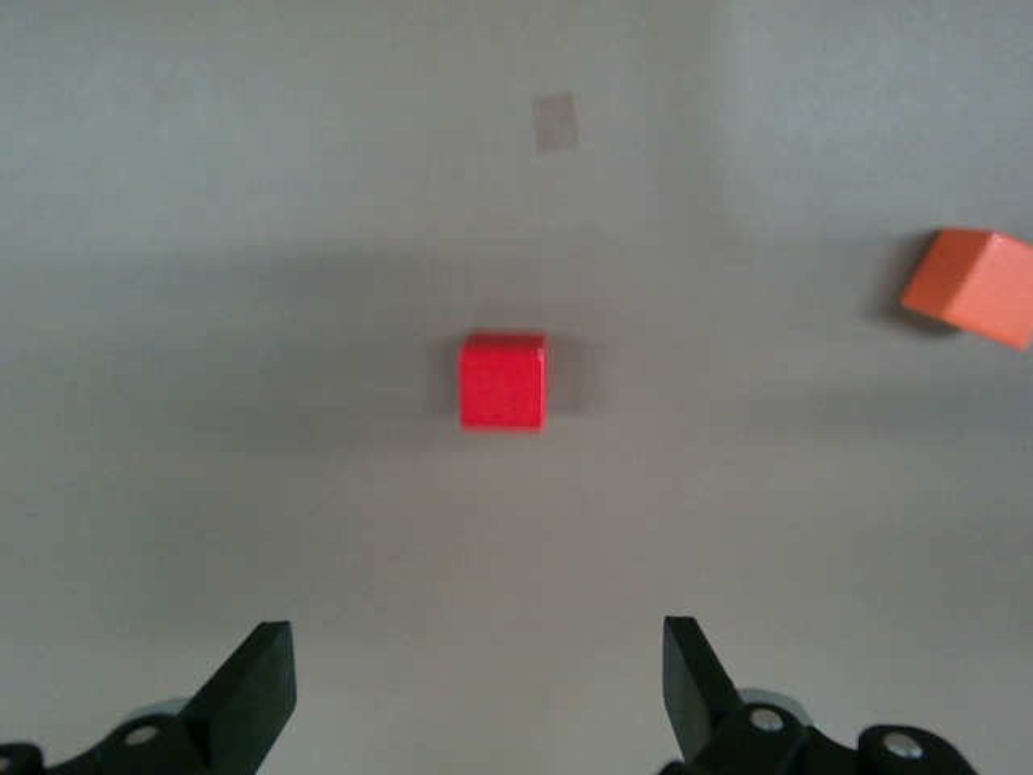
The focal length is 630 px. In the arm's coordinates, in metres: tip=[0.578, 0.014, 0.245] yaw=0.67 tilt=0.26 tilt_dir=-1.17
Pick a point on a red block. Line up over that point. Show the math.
Red block: pixel (501, 381)
Where the gripper would land: (527, 384)
Offset right in the picture ≈ -0.014 m
Offset up in the picture ≈ 0.002 m
Picture right, in the arm's axes = (cos(yaw), sin(yaw)) = (cos(0.67), sin(0.67)) = (0.784, 0.621)
Picture up, in the arm's axes = (-sin(yaw), cos(yaw)) = (-0.621, 0.784)
Move = offset right * picture right + offset up * picture up = -0.014 * (0.784, 0.621) + 0.002 * (-0.621, 0.784) = (-0.012, -0.007) m
Goal = tip + move = (0.578, 0.014) + (-0.012, -0.007) = (0.566, 0.007) m
Distance to move = sqrt((-0.012)^2 + (-0.007)^2) = 0.014 m
Lined up to begin with (within 0.02 m)? 0.014 < 0.02, so yes
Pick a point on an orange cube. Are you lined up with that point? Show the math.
Orange cube: pixel (970, 286)
Where the gripper would land: (527, 384)
Offset right in the picture ≈ 0.238 m
Offset up in the picture ≈ 0.053 m
Picture right, in the arm's axes = (cos(yaw), sin(yaw)) = (cos(0.67), sin(0.67)) = (0.784, 0.621)
Picture up, in the arm's axes = (-sin(yaw), cos(yaw)) = (-0.621, 0.784)
Move = offset right * picture right + offset up * picture up = 0.238 * (0.784, 0.621) + 0.053 * (-0.621, 0.784) = (0.154, 0.189) m
Goal = tip + move = (0.578, 0.014) + (0.154, 0.189) = (0.732, 0.203) m
Distance to move = sqrt(0.154^2 + 0.189^2) = 0.244 m
Lined up (within 0.02 m)? 0.244 >= 0.02, so no
